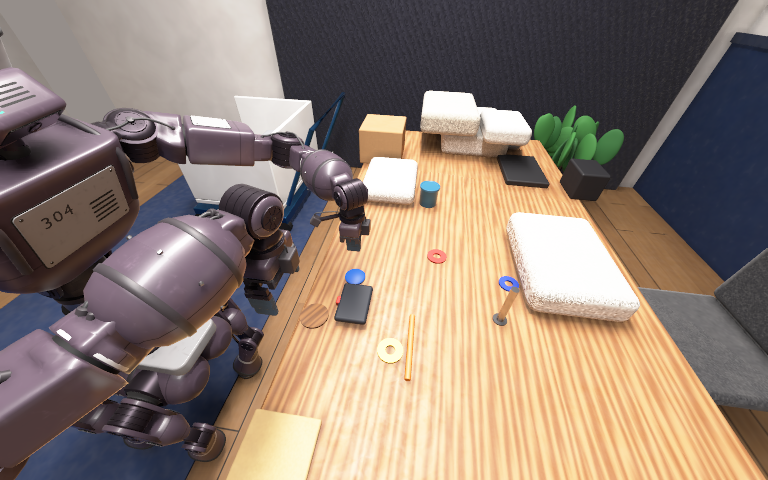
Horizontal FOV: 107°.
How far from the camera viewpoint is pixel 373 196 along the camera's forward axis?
1214mm

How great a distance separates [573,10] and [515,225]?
2057mm

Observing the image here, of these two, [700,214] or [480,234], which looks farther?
[700,214]

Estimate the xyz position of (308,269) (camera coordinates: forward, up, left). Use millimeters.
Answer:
(1970, -203, 520)

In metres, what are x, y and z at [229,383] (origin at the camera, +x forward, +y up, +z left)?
(1.386, -0.696, 0.749)

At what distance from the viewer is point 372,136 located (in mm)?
1423

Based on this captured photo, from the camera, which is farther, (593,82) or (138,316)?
(593,82)

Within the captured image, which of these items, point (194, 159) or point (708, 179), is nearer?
point (194, 159)

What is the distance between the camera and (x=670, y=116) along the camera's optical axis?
2.445 meters

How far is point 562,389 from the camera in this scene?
26.87 inches

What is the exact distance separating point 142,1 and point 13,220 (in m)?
3.137

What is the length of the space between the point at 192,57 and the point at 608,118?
148.00 inches

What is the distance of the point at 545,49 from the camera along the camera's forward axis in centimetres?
218.5

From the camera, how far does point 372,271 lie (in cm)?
95.1

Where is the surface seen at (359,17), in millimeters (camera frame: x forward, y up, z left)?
(2214, 1722, 190)

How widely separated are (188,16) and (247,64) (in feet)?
1.790

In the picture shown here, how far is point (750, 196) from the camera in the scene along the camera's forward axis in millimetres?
1870

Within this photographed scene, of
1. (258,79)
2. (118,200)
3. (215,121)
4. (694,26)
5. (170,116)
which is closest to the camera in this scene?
(118,200)

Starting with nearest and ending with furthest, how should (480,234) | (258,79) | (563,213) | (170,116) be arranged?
(170,116), (480,234), (563,213), (258,79)

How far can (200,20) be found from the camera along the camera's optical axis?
2.460 metres

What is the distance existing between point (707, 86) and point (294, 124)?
127.18 inches

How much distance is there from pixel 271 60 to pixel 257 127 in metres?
0.603

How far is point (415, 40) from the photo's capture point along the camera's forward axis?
7.417ft
